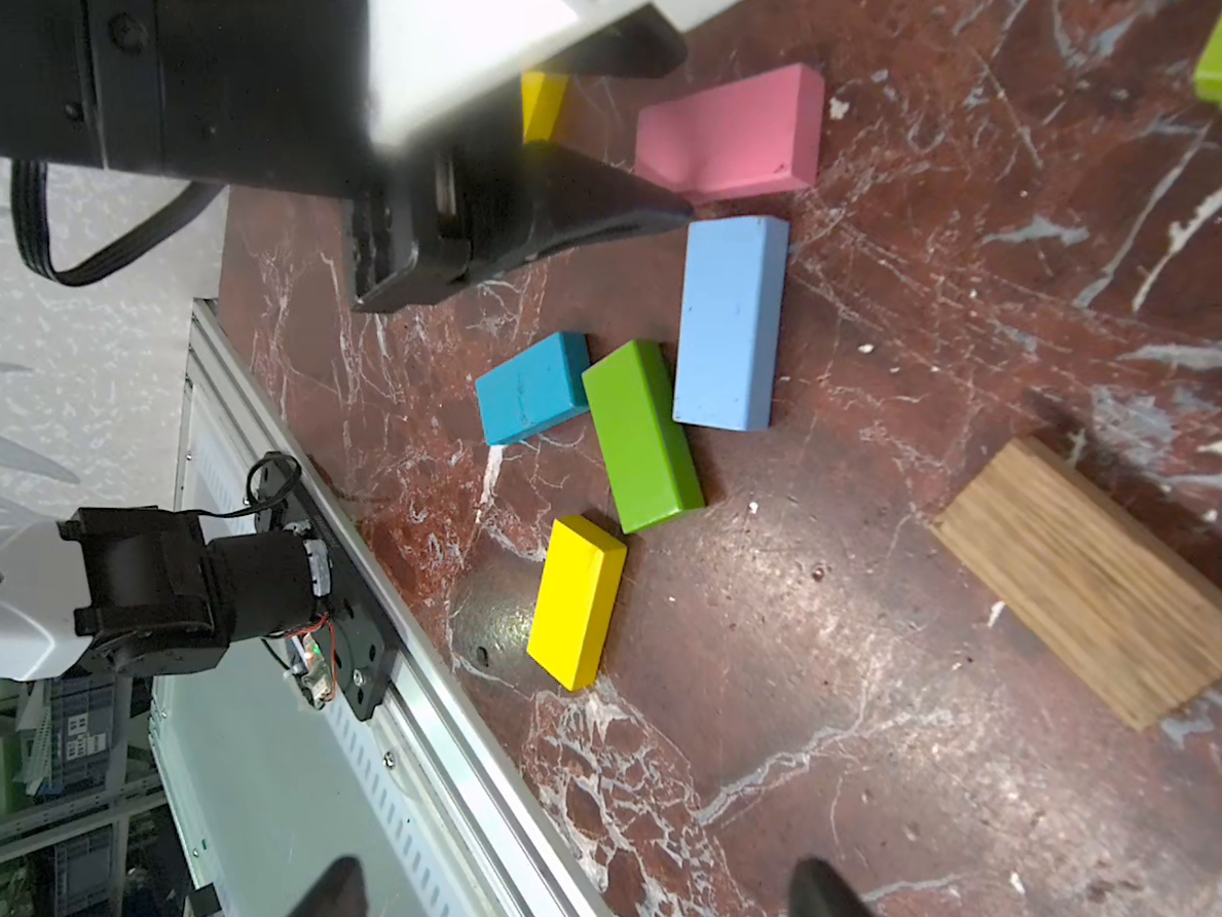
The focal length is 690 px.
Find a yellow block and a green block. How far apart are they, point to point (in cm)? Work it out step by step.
Yellow block: pixel (586, 557), depth ≈ 27.1 cm
Green block: pixel (646, 454), depth ≈ 24.5 cm
Offset in the image plane ≈ 4.2 cm
Depth offset = 27.1 - 24.5 = 2.6 cm
Distance = √(offset in the image plane² + depth offset²) = √(4.2² + 2.6²) = 4.9 cm
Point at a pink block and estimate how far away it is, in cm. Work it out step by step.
Pixel: (730, 142)
Opposite edges: (636, 146), (820, 124)
Size in pixels = √((820 - 636)² + (146 - 124)²) = 185 px
True size ≈ 6.1 cm
Depth = focal length × true size / size in pixels = 690 × 6.1 / 185 = 22.8 cm
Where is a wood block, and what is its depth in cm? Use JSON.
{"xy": [1126, 613], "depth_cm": 15.1}
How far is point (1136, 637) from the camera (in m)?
0.150
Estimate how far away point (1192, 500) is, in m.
0.153
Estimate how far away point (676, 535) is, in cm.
25.7
